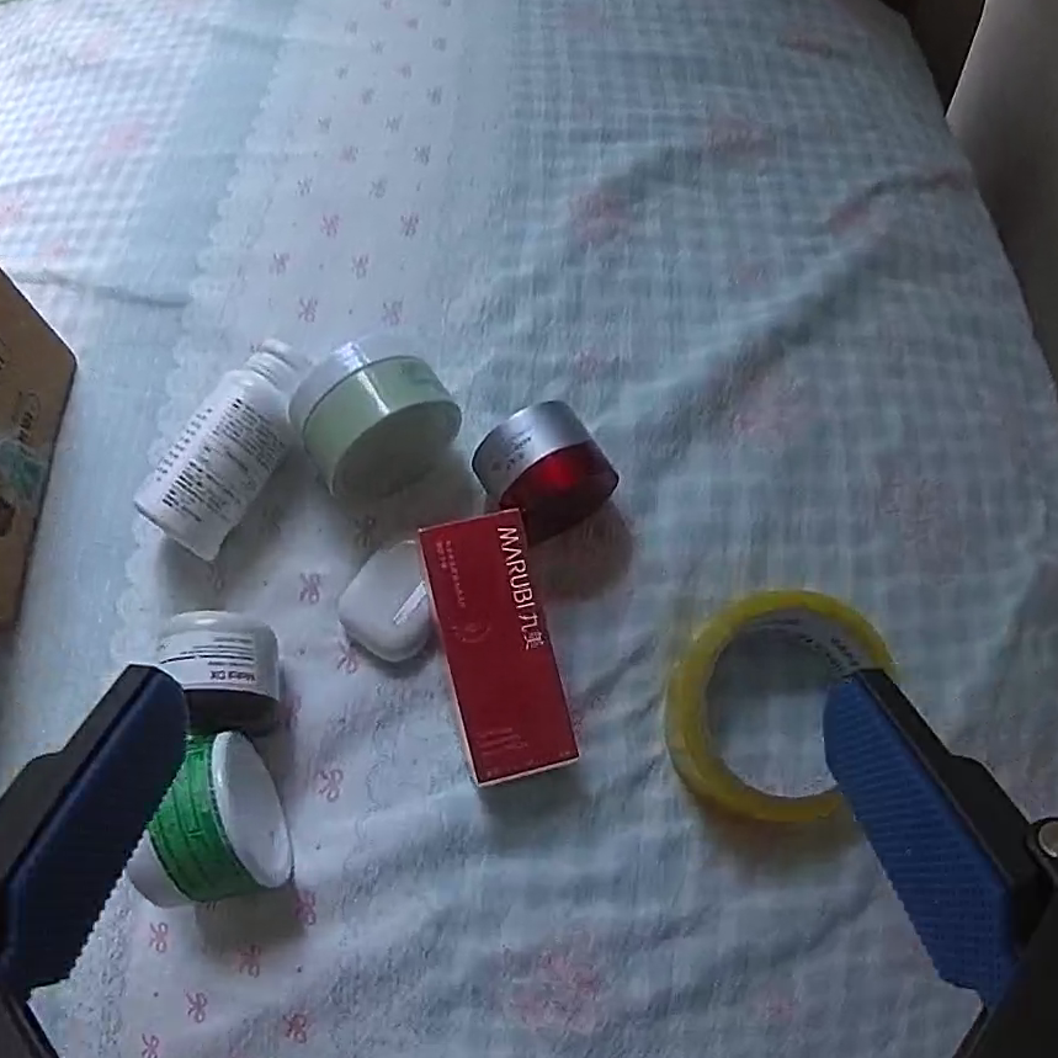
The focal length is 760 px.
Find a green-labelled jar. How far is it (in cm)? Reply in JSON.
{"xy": [372, 411], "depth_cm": 29.1}
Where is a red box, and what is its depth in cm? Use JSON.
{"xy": [515, 723], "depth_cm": 26.2}
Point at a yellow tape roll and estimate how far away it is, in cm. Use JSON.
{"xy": [817, 622], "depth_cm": 29.1}
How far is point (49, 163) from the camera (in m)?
0.456
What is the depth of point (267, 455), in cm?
32.1
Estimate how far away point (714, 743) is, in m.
0.284
